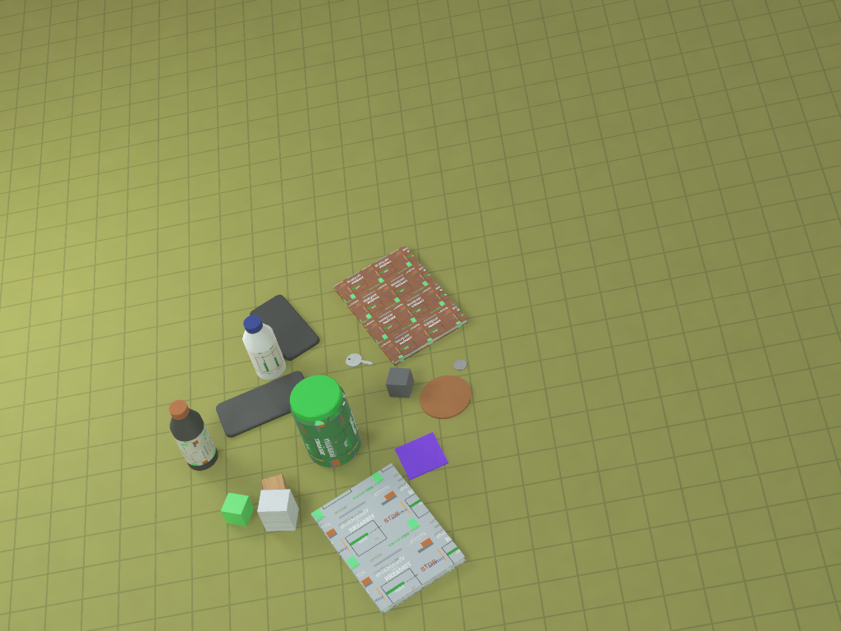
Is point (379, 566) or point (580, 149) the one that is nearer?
point (379, 566)

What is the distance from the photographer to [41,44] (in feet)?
12.212

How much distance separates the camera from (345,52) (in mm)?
3524

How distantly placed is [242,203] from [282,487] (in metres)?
0.685

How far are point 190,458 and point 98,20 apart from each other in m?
1.225

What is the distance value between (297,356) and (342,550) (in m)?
0.416

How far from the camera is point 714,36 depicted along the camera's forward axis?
3352 millimetres

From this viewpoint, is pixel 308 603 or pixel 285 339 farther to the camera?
pixel 285 339

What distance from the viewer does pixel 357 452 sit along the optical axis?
9.473 ft

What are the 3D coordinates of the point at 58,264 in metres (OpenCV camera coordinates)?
(-0.670, -0.095, 3.302)

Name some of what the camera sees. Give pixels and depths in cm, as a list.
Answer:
- block (400,382): 292.6 cm
- cube (237,509): 282.5 cm

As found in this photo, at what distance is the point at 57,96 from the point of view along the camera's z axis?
3607 mm

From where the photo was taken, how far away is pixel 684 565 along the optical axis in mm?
2649

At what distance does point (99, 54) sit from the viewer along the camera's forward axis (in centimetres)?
366.5

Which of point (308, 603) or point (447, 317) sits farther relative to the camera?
point (447, 317)

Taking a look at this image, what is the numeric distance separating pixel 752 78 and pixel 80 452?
1378mm

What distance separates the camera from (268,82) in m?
3.510

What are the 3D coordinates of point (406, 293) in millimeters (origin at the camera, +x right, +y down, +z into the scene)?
(-23, -38, 3078)
